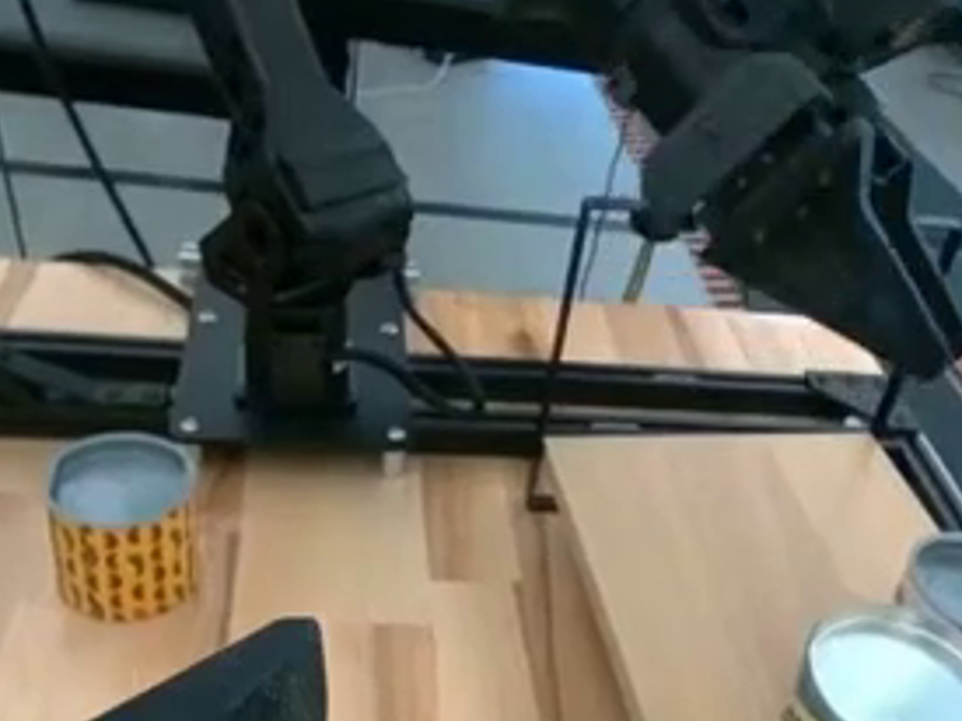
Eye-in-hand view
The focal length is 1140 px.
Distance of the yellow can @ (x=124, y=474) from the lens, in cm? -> about 51.4 centimetres
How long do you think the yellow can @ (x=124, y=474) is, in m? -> about 0.086 metres
